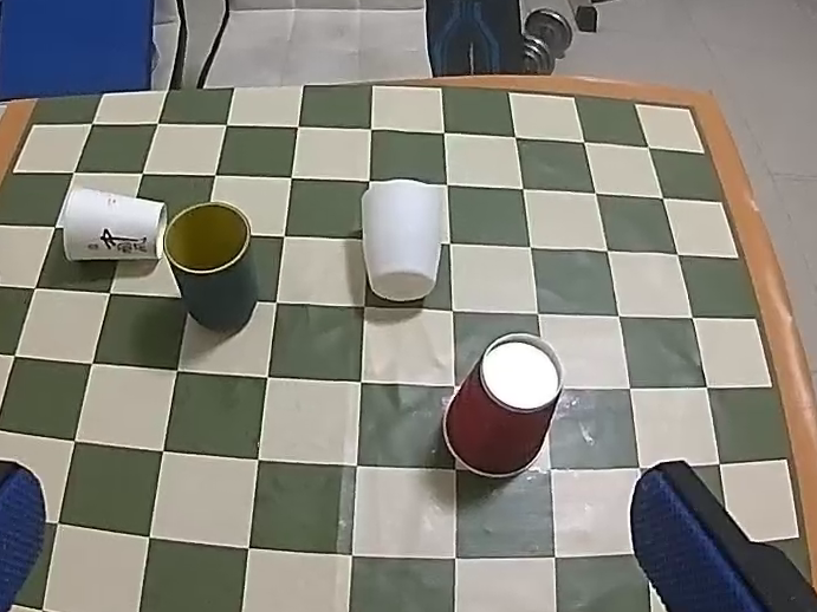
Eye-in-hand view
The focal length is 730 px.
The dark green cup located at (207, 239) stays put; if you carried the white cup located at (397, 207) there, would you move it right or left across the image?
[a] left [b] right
a

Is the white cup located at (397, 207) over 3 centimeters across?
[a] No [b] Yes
b

